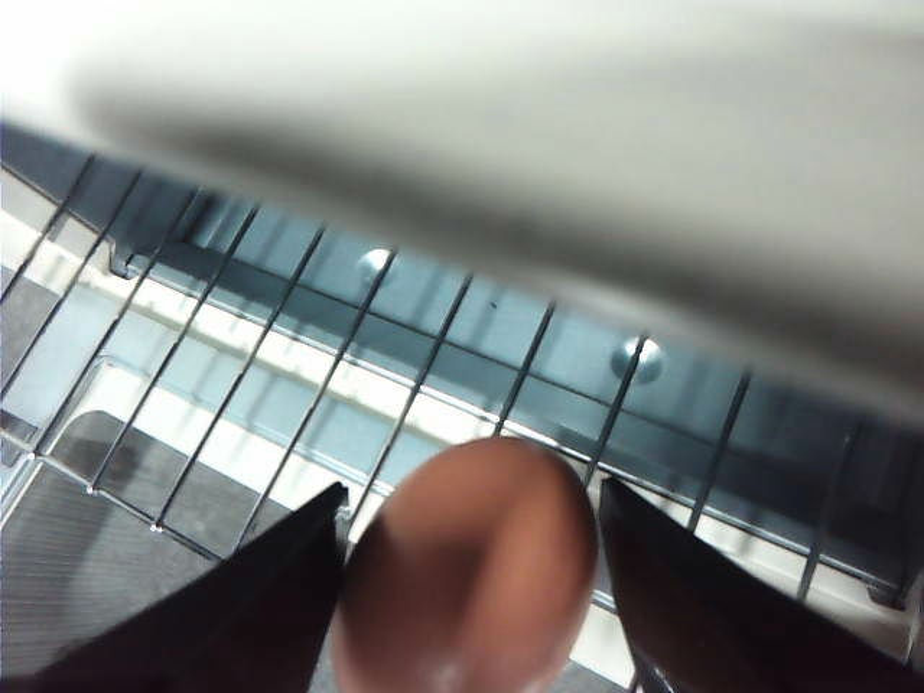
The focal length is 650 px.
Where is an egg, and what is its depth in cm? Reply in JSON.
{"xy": [469, 583], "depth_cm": 10.1}
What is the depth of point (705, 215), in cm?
13.0
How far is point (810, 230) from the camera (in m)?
0.126
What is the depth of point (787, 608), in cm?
7.6
